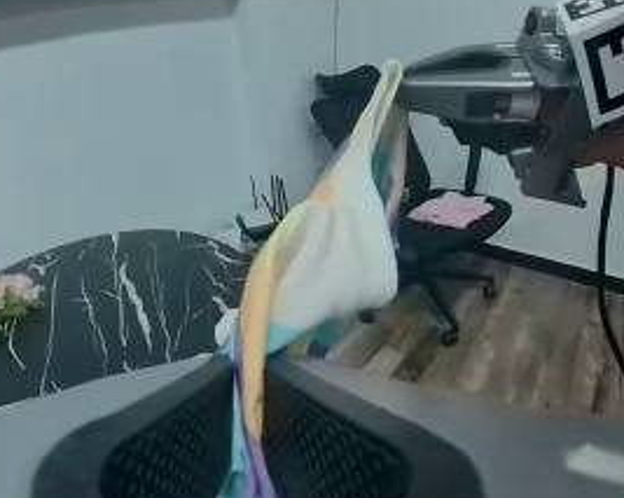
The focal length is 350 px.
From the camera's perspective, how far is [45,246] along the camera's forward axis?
102.2cm

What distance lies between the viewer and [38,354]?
51.2 cm

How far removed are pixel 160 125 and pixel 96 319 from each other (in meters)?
0.900

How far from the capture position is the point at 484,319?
157.1 cm

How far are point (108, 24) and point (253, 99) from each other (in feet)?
2.339

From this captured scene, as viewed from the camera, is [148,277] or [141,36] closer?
[148,277]

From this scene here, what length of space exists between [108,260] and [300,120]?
1233 millimetres

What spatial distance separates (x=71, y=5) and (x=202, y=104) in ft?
2.130

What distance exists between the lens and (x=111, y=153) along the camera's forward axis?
1109 mm

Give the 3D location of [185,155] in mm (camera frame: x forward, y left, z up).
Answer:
(1362, 519, 383)

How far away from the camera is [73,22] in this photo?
33.07 inches

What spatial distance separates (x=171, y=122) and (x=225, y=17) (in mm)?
538

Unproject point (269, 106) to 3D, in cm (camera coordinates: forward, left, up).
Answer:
(154.6, 18.2, 66.2)

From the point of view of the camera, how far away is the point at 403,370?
1385mm

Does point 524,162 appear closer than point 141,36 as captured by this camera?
Yes

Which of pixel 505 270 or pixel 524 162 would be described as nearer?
pixel 524 162

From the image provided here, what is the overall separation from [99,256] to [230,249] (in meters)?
0.350

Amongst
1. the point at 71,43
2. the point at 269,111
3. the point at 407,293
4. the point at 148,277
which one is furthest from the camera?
the point at 407,293

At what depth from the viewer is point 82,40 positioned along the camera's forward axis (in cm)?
88.9

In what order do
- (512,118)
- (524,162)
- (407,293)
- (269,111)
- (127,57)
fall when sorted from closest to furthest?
(512,118) → (524,162) → (127,57) → (269,111) → (407,293)

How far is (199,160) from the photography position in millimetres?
1426

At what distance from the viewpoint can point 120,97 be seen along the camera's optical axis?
1064 mm

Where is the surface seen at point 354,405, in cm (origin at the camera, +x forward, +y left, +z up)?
(8.5, -1.1, -3.7)
